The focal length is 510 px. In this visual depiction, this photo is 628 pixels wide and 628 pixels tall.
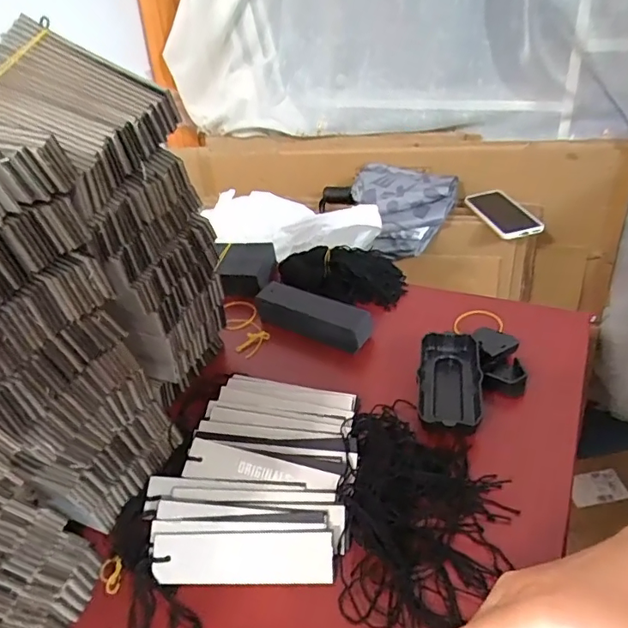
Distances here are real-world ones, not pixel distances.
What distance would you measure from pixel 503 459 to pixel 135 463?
29.0cm

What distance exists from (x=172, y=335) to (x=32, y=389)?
0.483 ft

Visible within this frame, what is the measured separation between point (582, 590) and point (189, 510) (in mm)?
263

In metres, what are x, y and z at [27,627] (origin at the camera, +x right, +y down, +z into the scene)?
(-0.172, 0.188, 0.308)

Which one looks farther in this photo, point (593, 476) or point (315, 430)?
point (593, 476)

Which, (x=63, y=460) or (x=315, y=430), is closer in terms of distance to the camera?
(x=63, y=460)

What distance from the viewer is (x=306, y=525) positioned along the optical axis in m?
0.359

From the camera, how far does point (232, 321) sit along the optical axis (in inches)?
23.03

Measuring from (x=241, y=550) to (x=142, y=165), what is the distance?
27.5 cm

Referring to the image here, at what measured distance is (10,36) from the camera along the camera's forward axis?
357mm

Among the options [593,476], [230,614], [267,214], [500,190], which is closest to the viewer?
[230,614]

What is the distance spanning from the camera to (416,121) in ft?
3.490

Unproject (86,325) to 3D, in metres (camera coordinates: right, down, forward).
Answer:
(-0.143, 0.007, 0.321)

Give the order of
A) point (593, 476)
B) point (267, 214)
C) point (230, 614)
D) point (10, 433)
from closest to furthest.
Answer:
point (10, 433) < point (230, 614) < point (267, 214) < point (593, 476)

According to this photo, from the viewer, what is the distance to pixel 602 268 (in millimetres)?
994

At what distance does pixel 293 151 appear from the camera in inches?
43.27

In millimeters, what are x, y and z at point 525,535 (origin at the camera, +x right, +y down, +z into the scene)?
(147, 154, 356)

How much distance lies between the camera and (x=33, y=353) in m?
0.296

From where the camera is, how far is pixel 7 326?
0.917ft

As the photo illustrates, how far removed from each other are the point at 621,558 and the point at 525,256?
2.617ft

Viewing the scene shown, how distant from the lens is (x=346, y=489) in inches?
14.96

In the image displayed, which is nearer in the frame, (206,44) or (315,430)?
(315,430)

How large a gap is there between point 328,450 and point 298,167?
2.786ft
